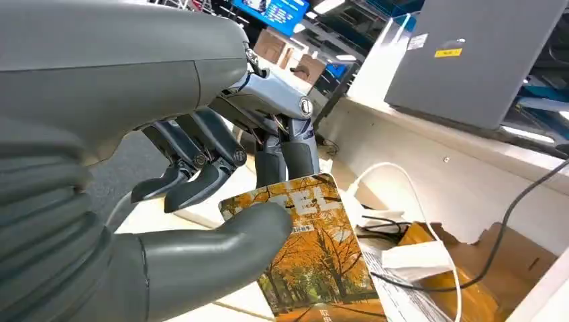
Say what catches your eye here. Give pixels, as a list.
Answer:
- card [306,257]

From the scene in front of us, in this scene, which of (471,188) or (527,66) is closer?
(527,66)

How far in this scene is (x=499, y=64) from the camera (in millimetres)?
426

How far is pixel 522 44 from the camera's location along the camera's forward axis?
1.302ft

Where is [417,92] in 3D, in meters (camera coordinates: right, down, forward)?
(0.287, -0.149, 0.619)

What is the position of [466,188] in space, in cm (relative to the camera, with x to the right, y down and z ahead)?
(45.1, 6.3, 71.4)

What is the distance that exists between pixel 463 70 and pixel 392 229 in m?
0.321

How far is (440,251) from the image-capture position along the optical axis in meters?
0.448

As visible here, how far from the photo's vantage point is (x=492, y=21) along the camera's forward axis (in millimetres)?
453

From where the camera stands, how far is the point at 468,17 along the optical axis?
0.510m

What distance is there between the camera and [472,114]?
0.456 m

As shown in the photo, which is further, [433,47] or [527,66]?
[433,47]

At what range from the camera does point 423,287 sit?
1.506 feet

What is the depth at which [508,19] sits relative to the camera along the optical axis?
0.426 metres

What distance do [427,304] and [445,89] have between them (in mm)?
371

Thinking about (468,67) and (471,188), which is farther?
(471,188)

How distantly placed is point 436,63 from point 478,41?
100 mm

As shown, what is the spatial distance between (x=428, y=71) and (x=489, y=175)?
292 millimetres
